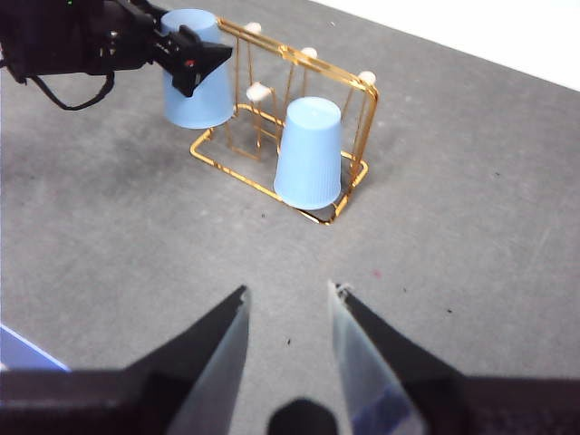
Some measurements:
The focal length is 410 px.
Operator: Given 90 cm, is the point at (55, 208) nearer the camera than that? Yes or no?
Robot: Yes
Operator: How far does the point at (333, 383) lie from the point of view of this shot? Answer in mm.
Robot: 410 mm
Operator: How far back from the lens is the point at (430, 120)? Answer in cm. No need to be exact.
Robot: 65 cm
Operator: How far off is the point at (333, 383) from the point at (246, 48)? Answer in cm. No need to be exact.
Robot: 57 cm
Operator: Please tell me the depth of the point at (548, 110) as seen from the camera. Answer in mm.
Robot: 684 mm
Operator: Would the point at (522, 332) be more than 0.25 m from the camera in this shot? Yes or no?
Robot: Yes
